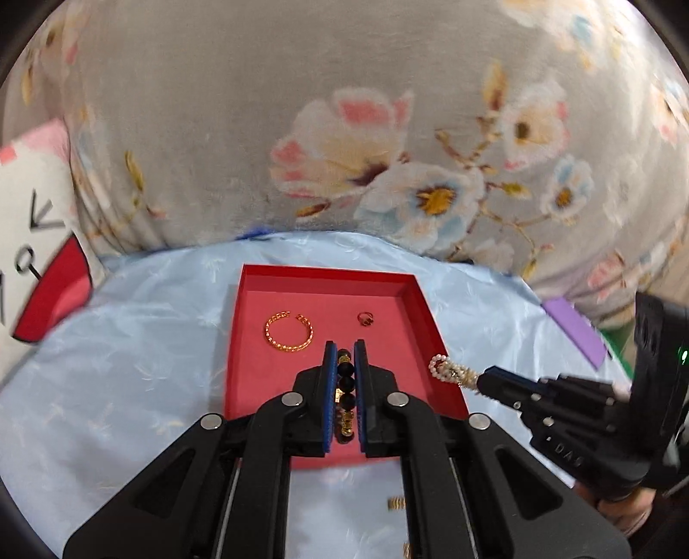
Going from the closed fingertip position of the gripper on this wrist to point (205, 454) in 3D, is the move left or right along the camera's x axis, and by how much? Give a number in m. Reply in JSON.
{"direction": "left", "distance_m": 0.034}

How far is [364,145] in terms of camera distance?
0.321 meters

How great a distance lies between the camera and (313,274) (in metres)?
0.352

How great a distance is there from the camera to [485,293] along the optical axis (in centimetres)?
44.8

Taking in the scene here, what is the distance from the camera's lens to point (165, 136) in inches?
10.09

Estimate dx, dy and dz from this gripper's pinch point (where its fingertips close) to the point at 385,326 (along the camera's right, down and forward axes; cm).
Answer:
(5.7, 3.0, 23.0)

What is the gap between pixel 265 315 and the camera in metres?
0.330

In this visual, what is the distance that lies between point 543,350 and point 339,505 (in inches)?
18.59

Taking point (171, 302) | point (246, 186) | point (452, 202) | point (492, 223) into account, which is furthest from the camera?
point (492, 223)

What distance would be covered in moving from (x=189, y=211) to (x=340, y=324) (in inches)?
11.32

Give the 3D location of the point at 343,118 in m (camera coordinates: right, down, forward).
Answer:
(-0.001, -0.202, 0.288)

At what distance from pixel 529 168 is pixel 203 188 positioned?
0.530 m

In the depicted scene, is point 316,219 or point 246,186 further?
point 316,219

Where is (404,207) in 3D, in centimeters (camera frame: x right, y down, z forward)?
(9.6, -11.6, 40.9)

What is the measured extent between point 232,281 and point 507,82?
0.499 m

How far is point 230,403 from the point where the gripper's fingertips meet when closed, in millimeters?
166

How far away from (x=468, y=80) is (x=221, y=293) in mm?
451

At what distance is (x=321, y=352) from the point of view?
311 millimetres

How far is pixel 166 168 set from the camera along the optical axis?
290 millimetres

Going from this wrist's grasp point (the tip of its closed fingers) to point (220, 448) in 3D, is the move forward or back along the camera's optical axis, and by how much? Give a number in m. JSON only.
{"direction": "back", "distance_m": 0.078}

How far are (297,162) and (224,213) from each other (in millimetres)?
141

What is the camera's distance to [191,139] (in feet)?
0.892

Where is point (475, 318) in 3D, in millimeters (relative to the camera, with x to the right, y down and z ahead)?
(222, 66, 408)

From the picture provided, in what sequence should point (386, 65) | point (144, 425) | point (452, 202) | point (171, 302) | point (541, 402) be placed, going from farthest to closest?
point (452, 202) → point (171, 302) → point (386, 65) → point (144, 425) → point (541, 402)

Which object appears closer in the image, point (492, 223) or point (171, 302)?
point (171, 302)

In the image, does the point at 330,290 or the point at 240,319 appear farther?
the point at 330,290

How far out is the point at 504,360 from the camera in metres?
0.361
